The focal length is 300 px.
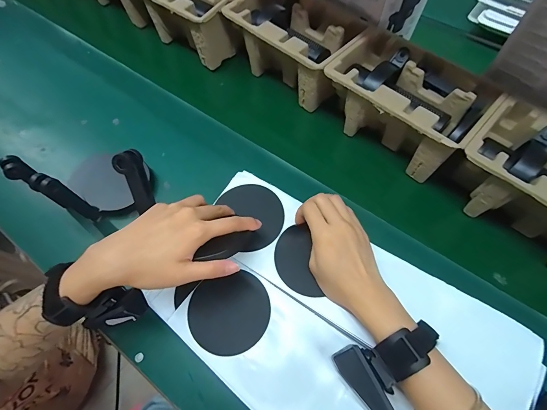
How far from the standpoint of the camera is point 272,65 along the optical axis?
0.569 m

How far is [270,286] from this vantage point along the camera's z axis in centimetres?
35.9

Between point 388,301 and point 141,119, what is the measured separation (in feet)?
1.623

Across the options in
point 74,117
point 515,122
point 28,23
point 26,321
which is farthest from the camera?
point 28,23

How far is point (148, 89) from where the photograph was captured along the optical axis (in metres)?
0.552

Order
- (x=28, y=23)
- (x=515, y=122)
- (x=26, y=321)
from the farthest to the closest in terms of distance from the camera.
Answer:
1. (x=28, y=23)
2. (x=515, y=122)
3. (x=26, y=321)

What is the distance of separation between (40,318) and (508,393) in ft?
1.510

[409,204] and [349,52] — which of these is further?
[409,204]

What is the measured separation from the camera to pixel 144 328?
37.7 centimetres

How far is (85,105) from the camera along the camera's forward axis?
55.7 cm

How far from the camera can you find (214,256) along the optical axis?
11.58 inches

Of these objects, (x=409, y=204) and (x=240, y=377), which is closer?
(x=240, y=377)

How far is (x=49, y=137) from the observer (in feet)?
1.717

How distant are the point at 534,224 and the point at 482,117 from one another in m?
0.165

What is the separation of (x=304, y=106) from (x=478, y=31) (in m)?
0.455

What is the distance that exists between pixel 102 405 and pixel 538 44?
1375 mm

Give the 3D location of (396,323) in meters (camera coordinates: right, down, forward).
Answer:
(0.117, 0.113, 0.283)

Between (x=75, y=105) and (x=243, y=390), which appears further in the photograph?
(x=75, y=105)

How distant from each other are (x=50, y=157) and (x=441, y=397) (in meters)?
0.632

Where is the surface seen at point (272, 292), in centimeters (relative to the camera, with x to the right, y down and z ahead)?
(-0.1, 10.5, 35.6)

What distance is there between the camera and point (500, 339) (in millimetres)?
309

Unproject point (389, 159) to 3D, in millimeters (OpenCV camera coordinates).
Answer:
(203, -79, 519)

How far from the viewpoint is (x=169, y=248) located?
27.7 cm
